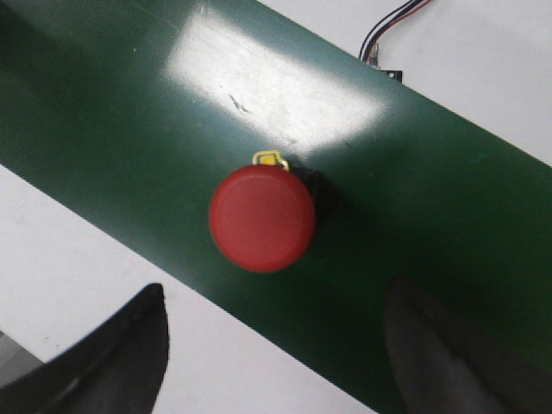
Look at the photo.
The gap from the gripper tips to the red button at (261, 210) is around 0.037 m.
